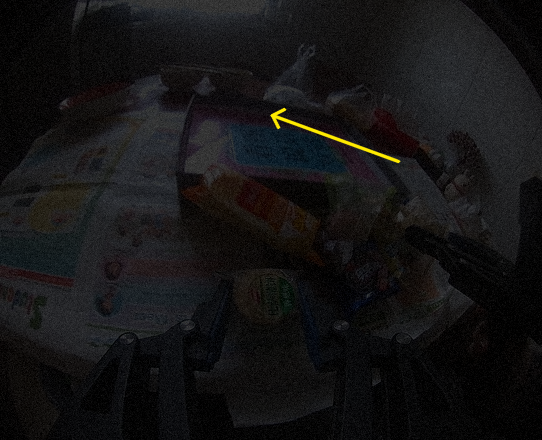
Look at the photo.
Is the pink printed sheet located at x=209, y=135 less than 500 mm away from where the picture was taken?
Yep.
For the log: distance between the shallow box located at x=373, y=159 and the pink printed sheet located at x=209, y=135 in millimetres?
270
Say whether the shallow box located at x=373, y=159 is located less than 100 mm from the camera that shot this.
Nope.
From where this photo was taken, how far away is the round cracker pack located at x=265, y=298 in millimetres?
107
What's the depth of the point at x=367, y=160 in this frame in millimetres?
324
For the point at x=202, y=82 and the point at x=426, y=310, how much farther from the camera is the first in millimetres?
297
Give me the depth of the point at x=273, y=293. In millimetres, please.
110
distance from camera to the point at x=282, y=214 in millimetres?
138
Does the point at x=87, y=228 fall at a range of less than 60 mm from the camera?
Nope.
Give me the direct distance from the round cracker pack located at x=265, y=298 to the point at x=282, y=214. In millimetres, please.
57
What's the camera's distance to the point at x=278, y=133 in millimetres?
302
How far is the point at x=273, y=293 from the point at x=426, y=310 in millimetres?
199
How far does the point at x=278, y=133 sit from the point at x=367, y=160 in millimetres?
162
